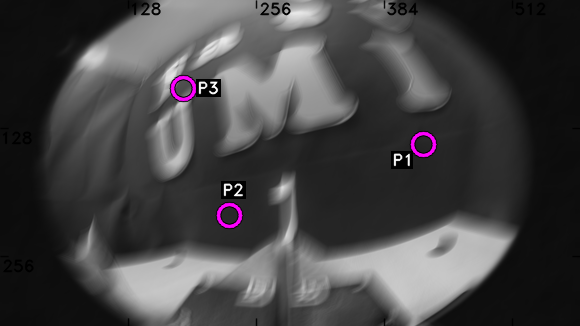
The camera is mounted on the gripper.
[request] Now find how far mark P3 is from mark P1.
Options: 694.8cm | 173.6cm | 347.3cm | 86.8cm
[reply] 86.8cm
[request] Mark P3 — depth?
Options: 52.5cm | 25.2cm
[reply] 52.5cm
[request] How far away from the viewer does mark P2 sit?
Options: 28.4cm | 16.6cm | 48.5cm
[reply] 48.5cm
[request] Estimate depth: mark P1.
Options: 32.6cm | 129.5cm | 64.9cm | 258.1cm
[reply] 32.6cm
